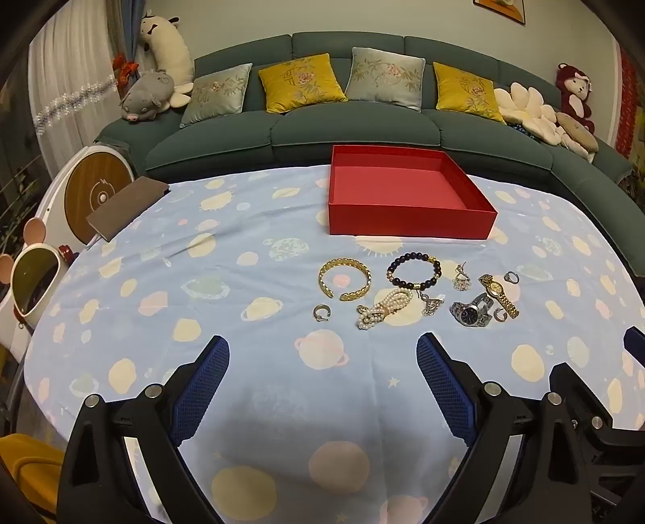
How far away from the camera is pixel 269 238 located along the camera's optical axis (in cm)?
34.0

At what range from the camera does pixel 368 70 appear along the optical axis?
100.4 centimetres

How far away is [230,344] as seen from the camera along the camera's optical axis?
0.744 feet

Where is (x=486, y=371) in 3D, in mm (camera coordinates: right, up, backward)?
(155, -96, -186)

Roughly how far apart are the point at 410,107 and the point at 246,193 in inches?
43.73

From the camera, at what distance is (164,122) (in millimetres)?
1027

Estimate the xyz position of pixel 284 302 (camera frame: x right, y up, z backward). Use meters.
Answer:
(-0.041, -0.034, -0.261)

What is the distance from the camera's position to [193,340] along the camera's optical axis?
8.97 inches

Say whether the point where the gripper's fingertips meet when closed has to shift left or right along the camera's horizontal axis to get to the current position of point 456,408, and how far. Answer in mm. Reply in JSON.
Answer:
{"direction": "right", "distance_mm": 46}

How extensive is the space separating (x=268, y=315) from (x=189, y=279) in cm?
12.9

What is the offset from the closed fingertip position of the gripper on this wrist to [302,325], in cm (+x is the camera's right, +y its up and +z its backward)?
(-2.0, -1.9, -11.0)

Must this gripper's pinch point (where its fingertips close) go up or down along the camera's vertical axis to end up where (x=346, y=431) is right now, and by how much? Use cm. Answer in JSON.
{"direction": "down", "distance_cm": 9.2}

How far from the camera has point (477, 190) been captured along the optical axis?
330 mm

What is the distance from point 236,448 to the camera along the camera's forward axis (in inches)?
6.17

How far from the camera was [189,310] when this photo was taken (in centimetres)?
25.5

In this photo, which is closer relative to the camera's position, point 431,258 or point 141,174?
point 431,258

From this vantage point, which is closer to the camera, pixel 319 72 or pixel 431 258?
pixel 431 258

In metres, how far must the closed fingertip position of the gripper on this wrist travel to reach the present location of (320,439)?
0.103

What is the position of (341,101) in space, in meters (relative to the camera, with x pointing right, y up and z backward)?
(0.090, 0.877, -1.082)

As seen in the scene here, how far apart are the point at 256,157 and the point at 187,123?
660 mm

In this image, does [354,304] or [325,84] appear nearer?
[354,304]

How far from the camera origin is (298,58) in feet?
3.660

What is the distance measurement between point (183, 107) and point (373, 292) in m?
1.626

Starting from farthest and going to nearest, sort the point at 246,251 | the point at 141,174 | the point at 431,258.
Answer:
the point at 141,174 > the point at 246,251 > the point at 431,258

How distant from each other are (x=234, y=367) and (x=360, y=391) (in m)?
0.116

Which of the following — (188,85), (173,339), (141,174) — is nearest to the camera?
(173,339)

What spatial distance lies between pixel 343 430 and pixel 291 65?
154.6 centimetres
